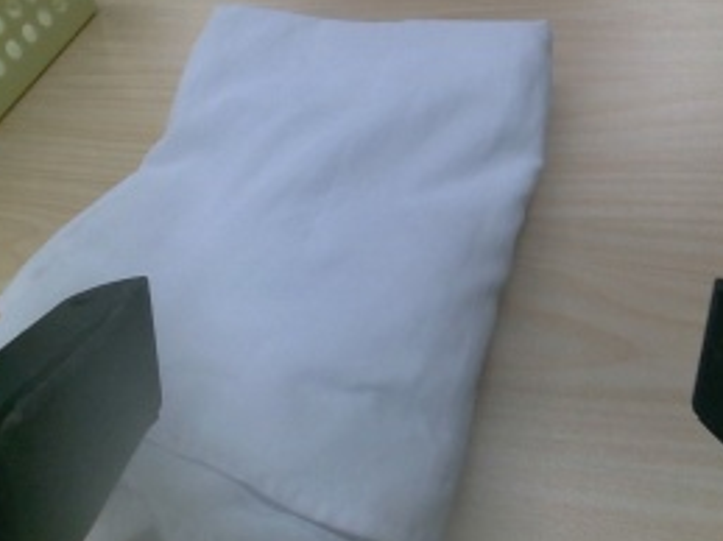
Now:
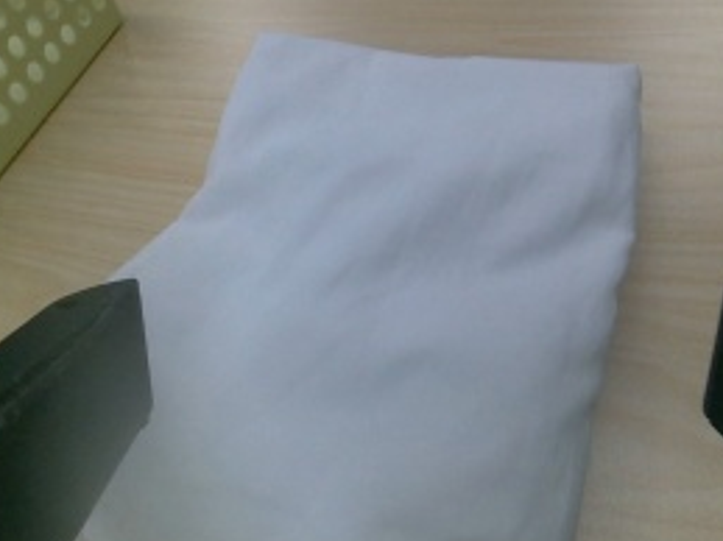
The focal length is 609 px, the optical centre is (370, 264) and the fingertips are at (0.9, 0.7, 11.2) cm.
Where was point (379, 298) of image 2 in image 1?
[311, 216]
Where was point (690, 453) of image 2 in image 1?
[583, 339]
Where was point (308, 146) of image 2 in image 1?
[256, 98]
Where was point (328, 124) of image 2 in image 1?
[274, 79]
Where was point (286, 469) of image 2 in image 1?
[227, 346]
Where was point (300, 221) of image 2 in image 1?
[245, 159]
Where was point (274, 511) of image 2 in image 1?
[216, 376]
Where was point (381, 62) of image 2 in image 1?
[325, 28]
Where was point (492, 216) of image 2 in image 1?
[415, 148]
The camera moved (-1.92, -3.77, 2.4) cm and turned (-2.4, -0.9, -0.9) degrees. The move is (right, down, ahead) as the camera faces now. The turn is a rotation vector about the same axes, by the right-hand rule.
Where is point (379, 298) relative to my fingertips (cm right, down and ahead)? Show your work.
Same point in image 1: (311, 216)
Lens distortion: small
Corrected for the turn = (311, 216) rotated by (2.4, 0.9, 0.9) degrees = (321, 189)
Shift in y = 189 − 298 = -109 px
Pixels from centre = 189 − 264 = -75 px
Depth = (focal length × move down − pixels from centre × move ahead) / shift = (609 × (-3.77) − (-75) × 2.4) / (-109) = (-2295.93 − (-180)) / (-109) = -2115.93 / (-109) = 19.4 cm
Right of the camera = (x − centre x) × depth / focal length = (379 − 370) × 19.4 / 609 = 0.3 cm
Down from the camera = (y − centre y) × depth / focal length = (298 − 264) × 19.4 / 609 = 1.1 cm
From the fingertips = (right, down, depth) − fingertips = (0.3, 1.1, 19.4) − (0.9, 0.7, 11.2) = (-0.6, 0.4, 8.2) cm
Between the fingers? no
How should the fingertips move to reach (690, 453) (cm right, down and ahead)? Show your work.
Same point in image 1: (583, 339)
Lens distortion: small
Corrected for the turn = (583, 339) rotated by (2.4, 0.9, 0.9) degrees = (592, 317)
Shift in y = 317 − 453 = -136 px
Pixels from centre = 317 − 264 = 53 px
Depth = (focal length × move down − pixels from centre × move ahead) / shift = (609 × (-3.77) − 53 × 2.4) / (-136) = (-2295.93 − 127.2) / (-136) = -2423.13 / (-136) = 17.8 cm
Right of the camera = (x − centre x) × depth / focal length = (690 − 370) × 17.8 / 609 = 9.4 cm
Down from the camera = (y − centre y) × depth / focal length = (453 − 264) × 17.8 / 609 = 5.5 cm
From the fingertips = (right, down, depth) − fingertips = (9.4, 5.5, 17.8) − (0.9, 0.7, 11.2) = (8.5, 4.8, 6.6) cm
Between the fingers? no
